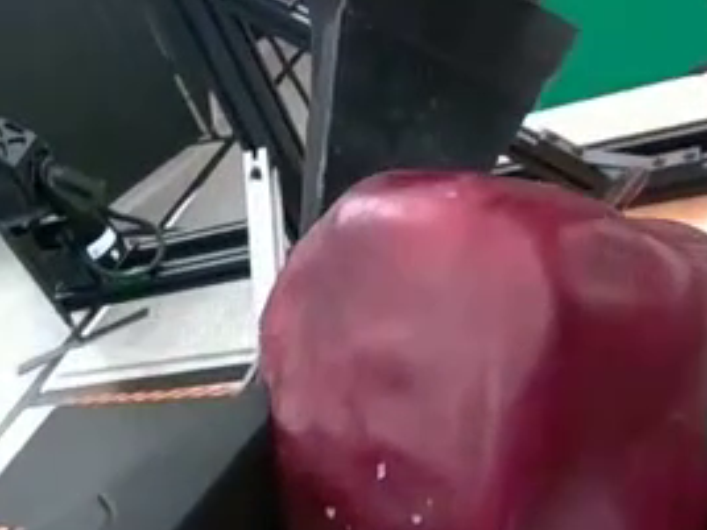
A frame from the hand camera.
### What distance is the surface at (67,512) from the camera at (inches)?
2.9 in

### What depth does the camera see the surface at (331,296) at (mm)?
91 mm

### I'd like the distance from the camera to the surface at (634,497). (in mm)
80 mm

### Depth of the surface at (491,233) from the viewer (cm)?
8.0 cm

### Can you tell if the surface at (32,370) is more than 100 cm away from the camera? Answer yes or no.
Yes

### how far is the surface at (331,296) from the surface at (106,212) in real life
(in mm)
711 mm

